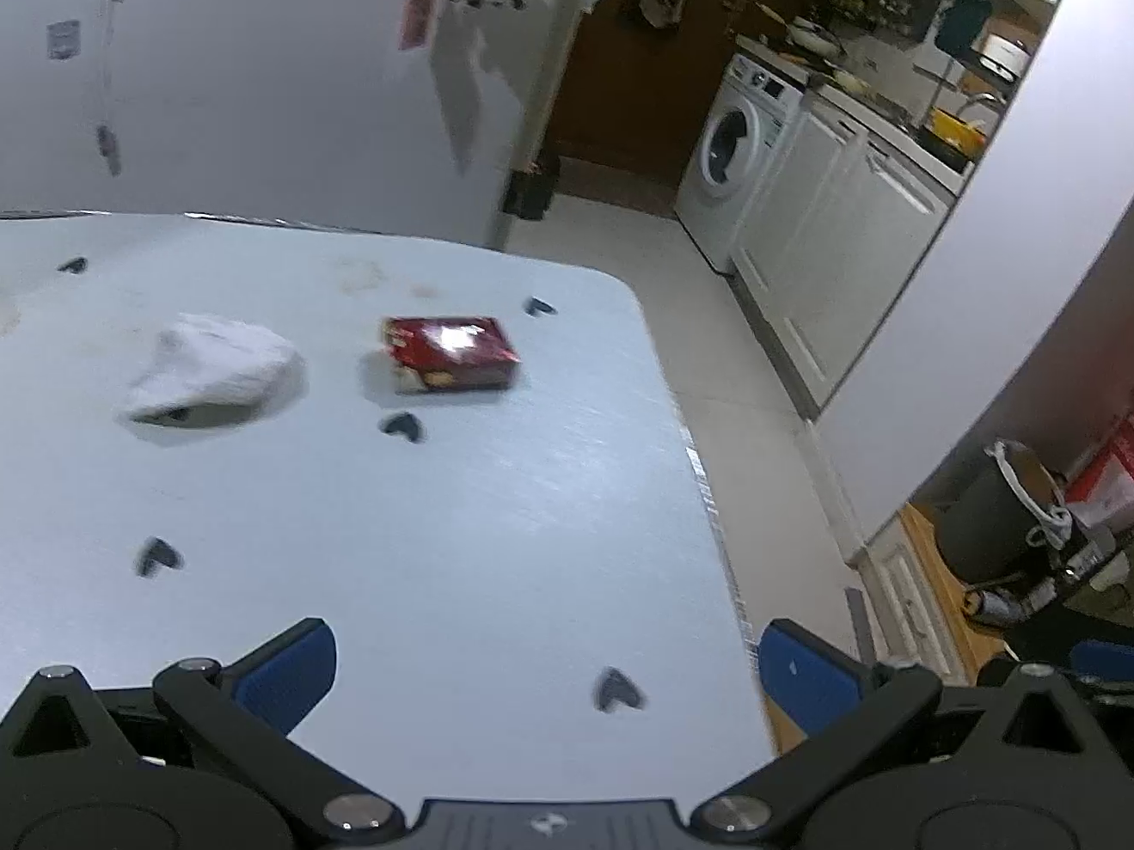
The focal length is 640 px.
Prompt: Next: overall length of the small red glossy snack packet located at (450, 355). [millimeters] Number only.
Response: 92

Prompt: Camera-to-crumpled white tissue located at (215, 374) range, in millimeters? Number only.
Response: 356

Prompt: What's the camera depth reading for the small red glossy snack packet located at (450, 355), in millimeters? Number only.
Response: 431

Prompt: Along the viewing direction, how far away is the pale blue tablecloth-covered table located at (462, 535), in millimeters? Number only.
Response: 368

